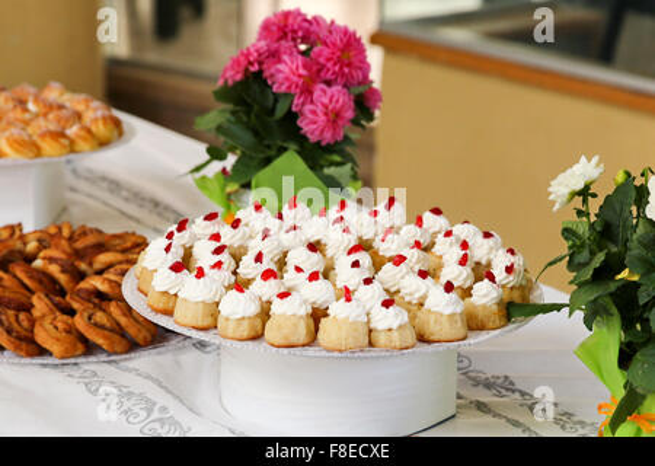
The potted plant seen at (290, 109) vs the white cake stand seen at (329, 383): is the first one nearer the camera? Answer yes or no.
no
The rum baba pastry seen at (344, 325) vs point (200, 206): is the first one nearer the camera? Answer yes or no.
yes
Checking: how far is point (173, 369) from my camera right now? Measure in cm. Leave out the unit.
170.7
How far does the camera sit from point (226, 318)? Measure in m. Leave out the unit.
1.521
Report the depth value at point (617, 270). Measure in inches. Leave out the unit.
57.8
